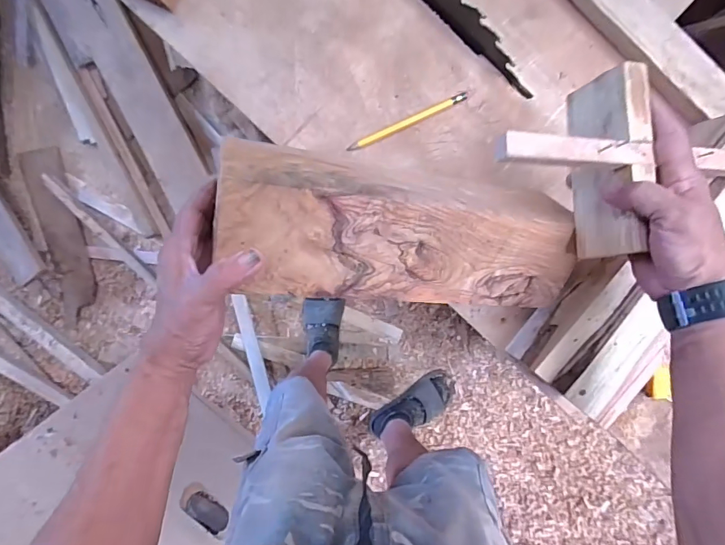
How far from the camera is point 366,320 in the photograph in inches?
46.60

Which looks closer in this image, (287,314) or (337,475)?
(337,475)

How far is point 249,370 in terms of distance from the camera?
3.908 ft

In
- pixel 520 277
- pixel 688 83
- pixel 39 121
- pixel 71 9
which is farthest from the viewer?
pixel 39 121

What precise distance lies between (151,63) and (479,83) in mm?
914

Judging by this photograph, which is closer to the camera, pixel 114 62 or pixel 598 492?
pixel 114 62

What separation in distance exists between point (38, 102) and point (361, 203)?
1.297 metres

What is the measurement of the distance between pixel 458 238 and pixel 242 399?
3.411ft

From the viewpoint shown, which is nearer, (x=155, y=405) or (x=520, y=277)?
(x=155, y=405)

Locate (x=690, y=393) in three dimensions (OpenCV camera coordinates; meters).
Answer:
(0.246, 0.091, 0.323)

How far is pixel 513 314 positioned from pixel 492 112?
25.9cm

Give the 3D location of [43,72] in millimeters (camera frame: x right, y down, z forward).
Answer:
(-862, -539, 1163)

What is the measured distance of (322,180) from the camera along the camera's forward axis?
0.347m

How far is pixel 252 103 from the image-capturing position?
54.6 cm

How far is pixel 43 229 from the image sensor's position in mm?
1208

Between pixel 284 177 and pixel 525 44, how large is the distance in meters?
0.394

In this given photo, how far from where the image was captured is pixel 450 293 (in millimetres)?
427

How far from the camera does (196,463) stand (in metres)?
1.193

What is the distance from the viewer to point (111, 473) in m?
0.309

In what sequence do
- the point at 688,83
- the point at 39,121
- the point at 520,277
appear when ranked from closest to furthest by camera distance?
the point at 520,277, the point at 688,83, the point at 39,121

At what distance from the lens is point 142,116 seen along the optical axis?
1.127 metres

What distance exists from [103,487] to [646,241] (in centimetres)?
45.1

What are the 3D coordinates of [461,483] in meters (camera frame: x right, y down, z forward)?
(0.147, 0.313, 0.639)
